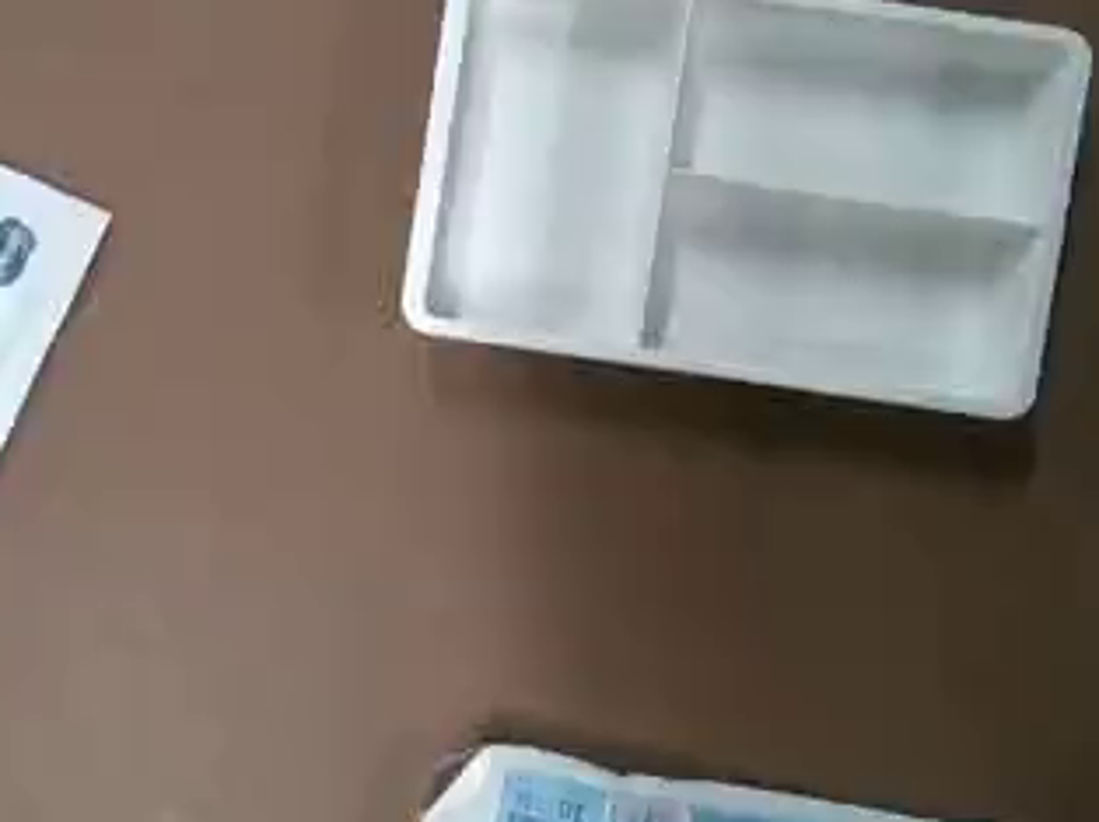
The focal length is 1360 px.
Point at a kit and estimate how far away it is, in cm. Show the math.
Position in the image: (747, 180)
Endpoints: (428, 133), (1064, 230)
Size in the image = sqrt((1064 - 428)**2 + (230 - 133)**2) = 643 px
True size ~ 23.7 cm
Distance = focal length * true size / size in the image = 1360 * 23.7 / 643 = 50.1 cm
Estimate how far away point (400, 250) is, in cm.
53.0
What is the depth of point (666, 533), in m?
0.53
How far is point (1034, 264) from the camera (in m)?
0.50
